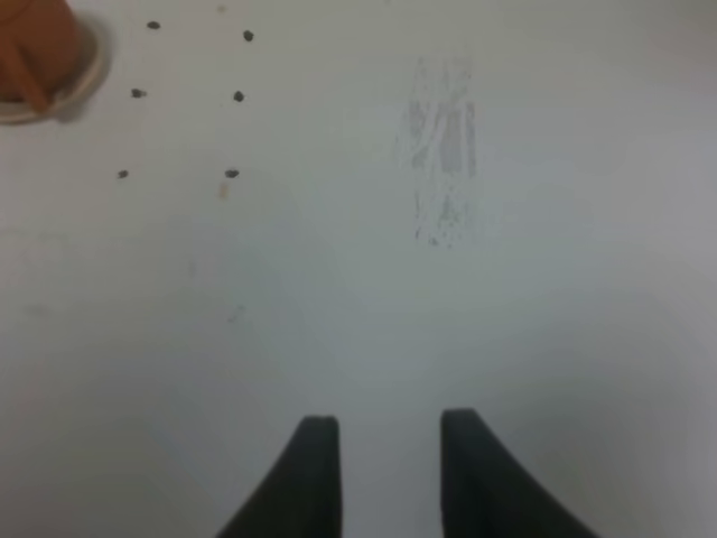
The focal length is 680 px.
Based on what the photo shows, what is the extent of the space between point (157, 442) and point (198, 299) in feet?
0.278

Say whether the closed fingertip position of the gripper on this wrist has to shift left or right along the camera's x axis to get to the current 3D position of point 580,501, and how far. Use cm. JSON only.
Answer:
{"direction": "right", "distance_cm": 10.7}

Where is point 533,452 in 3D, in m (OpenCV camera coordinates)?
(0.090, 0.094, 0.358)

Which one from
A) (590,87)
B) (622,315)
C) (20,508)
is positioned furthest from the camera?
(590,87)

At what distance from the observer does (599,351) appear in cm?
38.8

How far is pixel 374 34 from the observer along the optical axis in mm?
517

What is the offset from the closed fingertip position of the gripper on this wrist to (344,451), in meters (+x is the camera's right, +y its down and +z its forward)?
(-0.011, 0.064, 0.236)

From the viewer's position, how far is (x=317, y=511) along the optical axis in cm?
10.1

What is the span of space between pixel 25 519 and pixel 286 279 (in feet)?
0.596

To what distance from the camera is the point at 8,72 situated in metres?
0.434

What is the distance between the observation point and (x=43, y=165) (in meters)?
0.449

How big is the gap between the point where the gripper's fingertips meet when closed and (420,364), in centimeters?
26.5

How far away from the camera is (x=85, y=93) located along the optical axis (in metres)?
0.480

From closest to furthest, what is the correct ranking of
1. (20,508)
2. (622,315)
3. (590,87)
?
(20,508) → (622,315) → (590,87)

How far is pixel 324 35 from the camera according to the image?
0.515m

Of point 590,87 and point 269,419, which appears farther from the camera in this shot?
point 590,87

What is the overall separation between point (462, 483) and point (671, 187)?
15.56 inches

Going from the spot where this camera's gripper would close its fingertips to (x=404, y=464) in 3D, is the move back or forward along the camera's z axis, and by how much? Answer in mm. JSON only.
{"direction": "forward", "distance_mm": 233}

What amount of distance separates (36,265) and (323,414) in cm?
19.7

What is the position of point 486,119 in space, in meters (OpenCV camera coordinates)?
(0.087, -0.105, 0.475)

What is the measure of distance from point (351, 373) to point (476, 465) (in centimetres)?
28.5

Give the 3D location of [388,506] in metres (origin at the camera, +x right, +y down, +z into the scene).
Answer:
(0.013, 0.117, 0.343)

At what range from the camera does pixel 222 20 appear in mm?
520

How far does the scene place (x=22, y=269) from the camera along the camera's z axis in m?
0.410

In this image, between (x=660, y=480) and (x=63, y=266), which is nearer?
(x=660, y=480)

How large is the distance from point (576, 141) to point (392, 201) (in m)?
0.135
